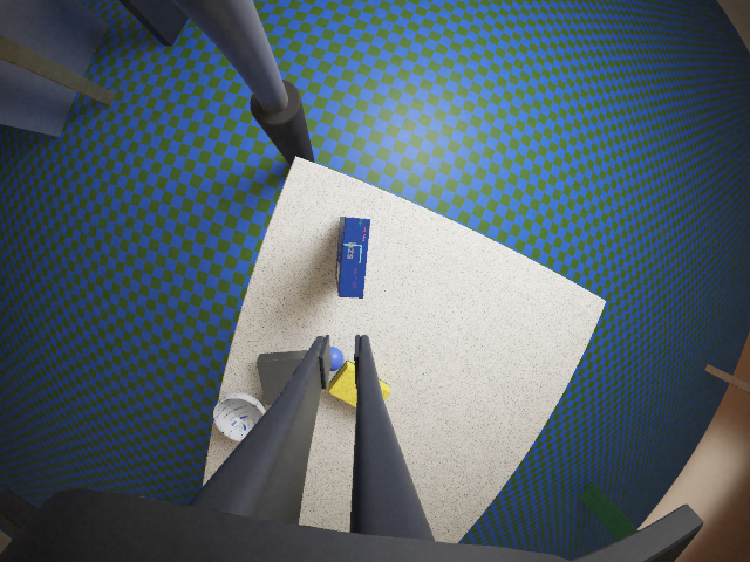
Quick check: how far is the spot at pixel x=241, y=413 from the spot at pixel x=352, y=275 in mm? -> 418 mm
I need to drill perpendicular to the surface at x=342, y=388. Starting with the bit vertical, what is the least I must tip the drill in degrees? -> 1°
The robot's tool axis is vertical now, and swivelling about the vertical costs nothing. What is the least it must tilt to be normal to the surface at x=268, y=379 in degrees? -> 0°
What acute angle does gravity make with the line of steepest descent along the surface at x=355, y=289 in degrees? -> 90°
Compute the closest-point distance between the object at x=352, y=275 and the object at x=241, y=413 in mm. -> 281 mm
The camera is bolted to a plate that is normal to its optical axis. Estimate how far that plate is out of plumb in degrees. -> 76°
